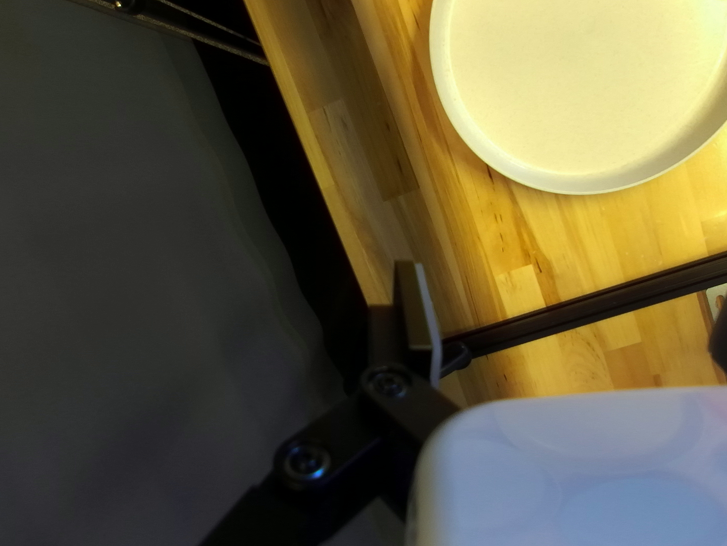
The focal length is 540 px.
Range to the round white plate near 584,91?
It's 44.0 centimeters away.
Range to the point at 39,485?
It's 31.6 centimeters away.
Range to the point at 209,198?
It's 54.9 centimeters away.
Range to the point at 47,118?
It's 40.8 centimeters away.
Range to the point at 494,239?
It's 48.5 centimeters away.
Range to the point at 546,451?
It's 7.1 centimeters away.
